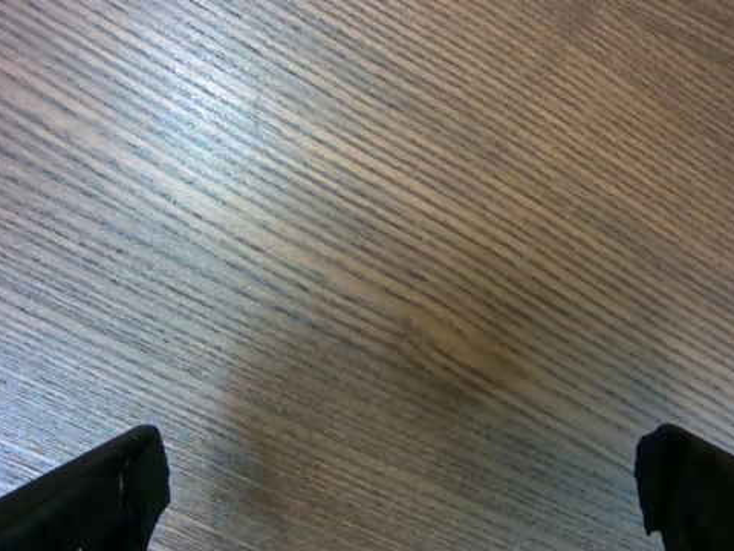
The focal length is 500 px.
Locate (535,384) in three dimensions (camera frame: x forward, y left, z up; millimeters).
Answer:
(121, -42, -27)

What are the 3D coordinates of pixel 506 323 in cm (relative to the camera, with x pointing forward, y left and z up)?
(12.1, -3.5, -1.2)

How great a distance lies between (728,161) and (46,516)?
15.7cm

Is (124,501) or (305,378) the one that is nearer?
(124,501)

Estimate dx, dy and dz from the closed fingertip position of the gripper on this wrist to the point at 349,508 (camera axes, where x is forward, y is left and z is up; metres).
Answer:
(0.027, 0.012, -0.023)

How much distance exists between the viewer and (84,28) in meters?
0.122

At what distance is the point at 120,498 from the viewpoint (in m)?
0.084

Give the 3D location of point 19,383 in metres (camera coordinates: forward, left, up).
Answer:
(0.123, 0.081, -0.025)

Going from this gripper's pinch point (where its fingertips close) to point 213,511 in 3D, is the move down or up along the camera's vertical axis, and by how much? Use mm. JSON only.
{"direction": "down", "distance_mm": 23}

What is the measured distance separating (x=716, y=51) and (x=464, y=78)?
67 millimetres

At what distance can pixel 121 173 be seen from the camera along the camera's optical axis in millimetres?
122

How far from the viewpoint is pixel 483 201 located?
0.397ft

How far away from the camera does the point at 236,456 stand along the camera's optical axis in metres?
0.122

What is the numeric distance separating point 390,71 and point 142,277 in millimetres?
77

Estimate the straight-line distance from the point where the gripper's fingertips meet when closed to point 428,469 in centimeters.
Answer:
3.1

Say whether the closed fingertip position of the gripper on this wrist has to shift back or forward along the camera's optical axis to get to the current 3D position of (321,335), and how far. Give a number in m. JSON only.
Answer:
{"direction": "forward", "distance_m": 0.027}

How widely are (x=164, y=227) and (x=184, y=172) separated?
14 millimetres

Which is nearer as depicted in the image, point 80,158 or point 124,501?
point 124,501

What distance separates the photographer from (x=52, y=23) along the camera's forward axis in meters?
0.122

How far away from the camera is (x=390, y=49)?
12.1 centimetres

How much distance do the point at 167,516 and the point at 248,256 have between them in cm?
6.5

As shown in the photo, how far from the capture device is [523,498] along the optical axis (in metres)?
0.122

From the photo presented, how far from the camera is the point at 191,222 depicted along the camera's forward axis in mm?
122
